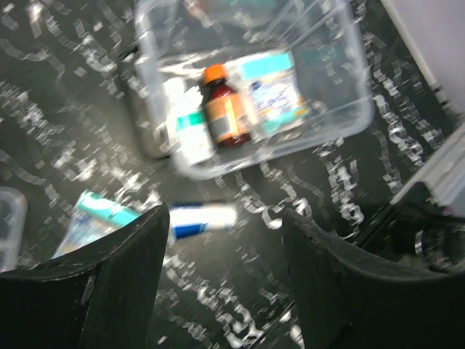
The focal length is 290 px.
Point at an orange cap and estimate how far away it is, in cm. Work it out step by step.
Position in the image: (215, 72)
Edge pixels: (203, 76), (225, 69)
Span in the image = sqrt((225 - 203)**2 + (76 - 69)**2) = 23 px
True span ~ 2.7 cm
Distance = focal length * true span / span in the image = 290 * 2.7 / 23 = 34.0 cm
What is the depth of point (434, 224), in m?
0.368
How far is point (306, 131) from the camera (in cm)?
40.8
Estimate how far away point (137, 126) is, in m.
0.347
